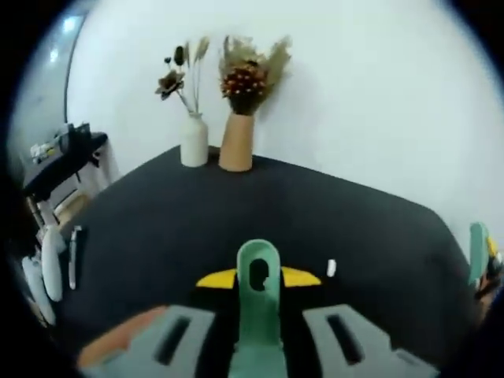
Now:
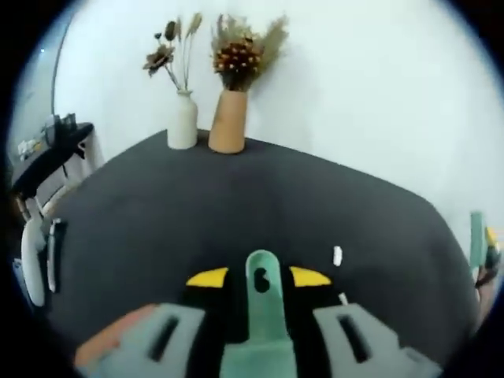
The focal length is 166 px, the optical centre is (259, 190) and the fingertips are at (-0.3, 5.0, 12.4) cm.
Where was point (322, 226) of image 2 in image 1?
[322, 238]
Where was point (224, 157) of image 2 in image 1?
[233, 175]
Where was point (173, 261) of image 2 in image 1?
[185, 266]
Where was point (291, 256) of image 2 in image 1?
[292, 262]
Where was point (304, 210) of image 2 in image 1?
[306, 224]
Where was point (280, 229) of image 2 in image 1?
[283, 240]
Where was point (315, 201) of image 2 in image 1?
[317, 215]
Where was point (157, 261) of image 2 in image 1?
[170, 266]
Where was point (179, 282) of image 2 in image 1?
[190, 283]
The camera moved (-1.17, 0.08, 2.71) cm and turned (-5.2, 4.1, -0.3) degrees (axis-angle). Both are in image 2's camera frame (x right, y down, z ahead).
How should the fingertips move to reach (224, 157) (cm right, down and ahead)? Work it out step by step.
In image 1: (233, 175)
Lens distortion: small
With the camera's turn undone = (233, 175) rotated by (5.2, -4.1, 0.3) degrees = (220, 159)
Parallax in x = 220 - 224 = -4 px, too small to triangulate
Depth by eye ≈ 35.2 cm
Right of the camera ≈ -7.8 cm
Down from the camera ≈ -7.2 cm
Offset = (right, down, depth) - fingertips = (-7.8, -7.2, 35.2) - (-0.3, 5.0, 12.4) = (-7.5, -12.2, 22.8) cm
Between the fingers? no
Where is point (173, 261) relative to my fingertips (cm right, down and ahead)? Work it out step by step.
In image 1: (185, 266)
Lens distortion: large, but it mostly cancels out here
With the camera's turn undone = (185, 266) rotated by (5.2, -4.1, 0.3) degrees = (173, 250)
Parallax in y = 250 - 261 = -11 px
Pixels from centre = 250 - 190 = 60 px
Depth = (focal length · move down - pixels from centre · move ahead) / parallax = (166 · 0.08 - 60 · 2.71) / (-11) = (13.28 - 162.6) / (-11) = -149.32 / (-11) = 13.6 cm
Right of the camera ≈ -8.4 cm
Down from the camera ≈ 7.0 cm
Offset = (right, down, depth) - fingertips = (-8.4, 7.0, 13.6) - (-0.3, 5.0, 12.4) = (-8.1, 2.0, 1.2) cm
Between the fingers? no
